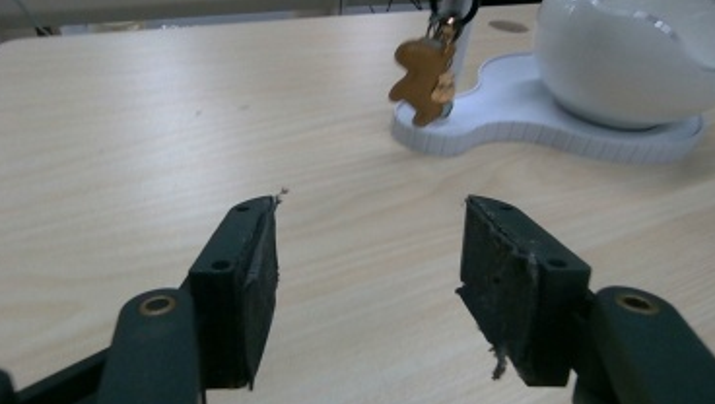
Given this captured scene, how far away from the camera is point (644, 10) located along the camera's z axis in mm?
330

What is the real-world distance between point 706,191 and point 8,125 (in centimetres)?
46.1

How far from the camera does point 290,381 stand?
15.3 centimetres

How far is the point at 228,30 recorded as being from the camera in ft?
1.481

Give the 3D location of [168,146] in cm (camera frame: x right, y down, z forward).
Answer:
(-12.2, -3.5, 26.4)

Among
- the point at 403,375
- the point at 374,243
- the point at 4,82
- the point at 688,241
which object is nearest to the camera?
the point at 403,375

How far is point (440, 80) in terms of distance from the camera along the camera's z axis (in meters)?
0.262

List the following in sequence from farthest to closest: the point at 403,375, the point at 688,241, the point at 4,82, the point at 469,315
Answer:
the point at 4,82
the point at 688,241
the point at 469,315
the point at 403,375

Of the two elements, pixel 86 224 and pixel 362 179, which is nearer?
pixel 86 224

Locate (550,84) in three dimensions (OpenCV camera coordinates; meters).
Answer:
(0.141, -0.086, 0.314)

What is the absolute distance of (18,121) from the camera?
0.892ft

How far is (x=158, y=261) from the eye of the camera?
189 millimetres

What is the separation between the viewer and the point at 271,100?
0.327 m

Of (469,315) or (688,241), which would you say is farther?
(688,241)

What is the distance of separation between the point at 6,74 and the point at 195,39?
0.164 metres

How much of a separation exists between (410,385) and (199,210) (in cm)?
13.5

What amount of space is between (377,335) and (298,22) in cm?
42.0

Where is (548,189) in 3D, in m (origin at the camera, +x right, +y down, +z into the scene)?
(0.118, -0.008, 0.266)

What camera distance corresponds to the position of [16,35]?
1282mm

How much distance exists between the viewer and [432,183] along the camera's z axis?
0.258 meters

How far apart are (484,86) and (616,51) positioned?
101 mm

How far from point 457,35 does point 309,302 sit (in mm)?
180

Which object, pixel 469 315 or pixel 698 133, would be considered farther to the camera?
pixel 698 133
